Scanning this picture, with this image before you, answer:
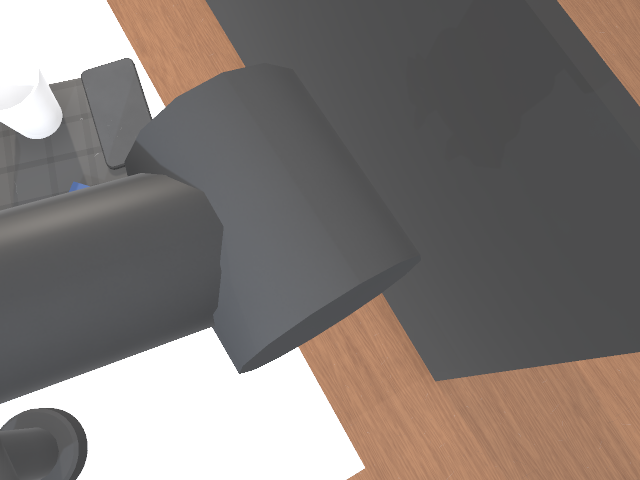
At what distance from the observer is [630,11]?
1.620 meters

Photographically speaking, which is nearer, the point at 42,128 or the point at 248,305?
the point at 248,305

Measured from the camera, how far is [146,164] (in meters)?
0.190

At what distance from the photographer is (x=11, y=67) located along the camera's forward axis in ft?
2.383

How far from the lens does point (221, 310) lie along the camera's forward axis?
0.598 feet

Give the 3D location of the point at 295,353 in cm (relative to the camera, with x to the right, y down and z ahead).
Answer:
(-2.9, 13.7, 70.6)

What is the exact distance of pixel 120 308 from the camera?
16.8cm

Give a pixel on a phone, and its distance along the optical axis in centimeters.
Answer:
(116, 108), 77.7 centimeters

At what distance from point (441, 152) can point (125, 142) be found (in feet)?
1.326

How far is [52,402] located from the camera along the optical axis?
2.254 feet

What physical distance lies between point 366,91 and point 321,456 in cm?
47.8

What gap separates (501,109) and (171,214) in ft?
1.364

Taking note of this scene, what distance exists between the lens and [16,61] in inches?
28.26

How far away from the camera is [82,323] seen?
165 mm

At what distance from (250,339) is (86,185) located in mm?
628

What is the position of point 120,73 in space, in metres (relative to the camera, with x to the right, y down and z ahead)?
(-0.269, -0.225, 0.791)

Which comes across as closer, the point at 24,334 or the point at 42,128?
the point at 24,334
